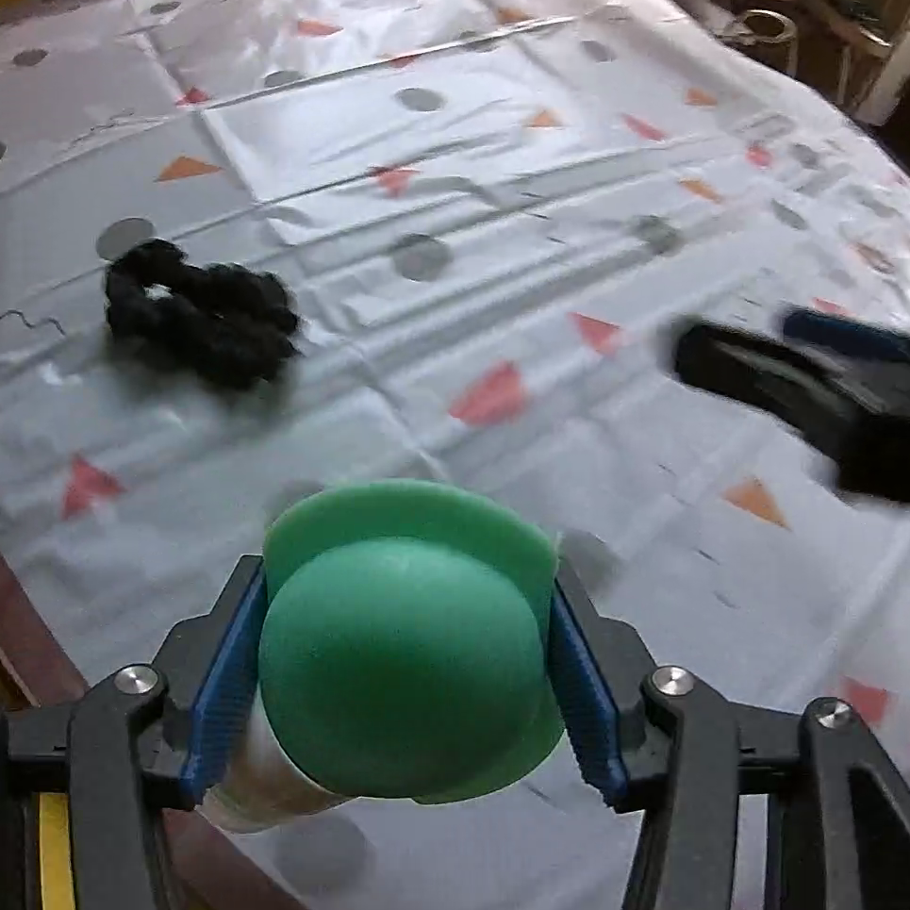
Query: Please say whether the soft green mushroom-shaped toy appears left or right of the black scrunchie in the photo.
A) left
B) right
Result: B) right
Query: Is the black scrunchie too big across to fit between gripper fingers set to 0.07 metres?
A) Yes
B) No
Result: B) No
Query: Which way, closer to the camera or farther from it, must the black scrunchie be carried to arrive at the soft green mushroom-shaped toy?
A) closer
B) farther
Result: A) closer
